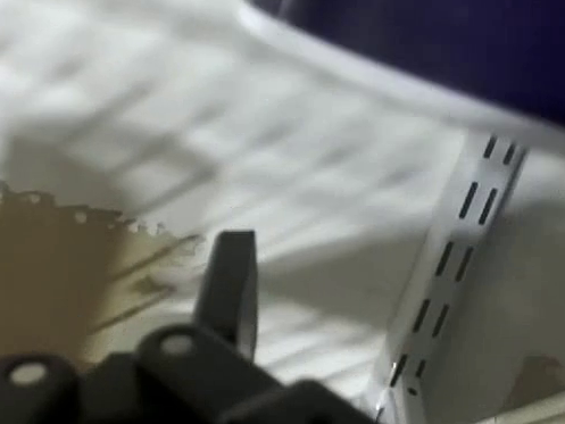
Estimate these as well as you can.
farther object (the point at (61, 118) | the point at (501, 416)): the point at (501, 416)
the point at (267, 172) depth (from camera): 38.8 centimeters
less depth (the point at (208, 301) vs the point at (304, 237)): the point at (208, 301)
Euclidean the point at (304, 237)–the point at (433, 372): 10.0 centimeters
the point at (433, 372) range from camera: 42.7 centimeters
